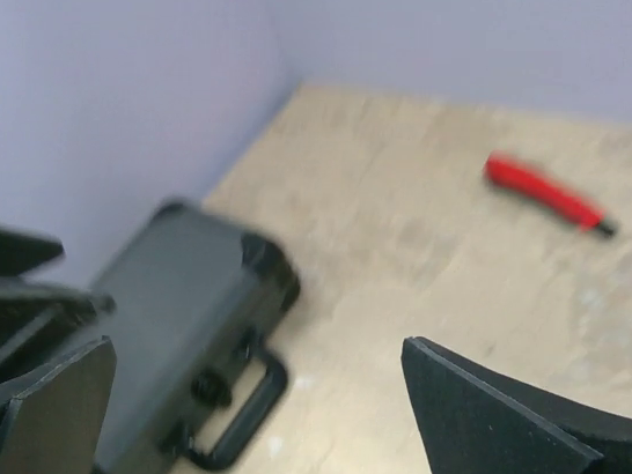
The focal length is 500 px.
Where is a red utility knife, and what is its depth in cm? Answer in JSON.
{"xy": [511, 173], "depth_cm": 58.2}
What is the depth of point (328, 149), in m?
0.768
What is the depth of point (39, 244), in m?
0.325
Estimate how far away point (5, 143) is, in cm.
59.0
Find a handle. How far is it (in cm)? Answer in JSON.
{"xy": [214, 463], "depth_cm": 50.5}
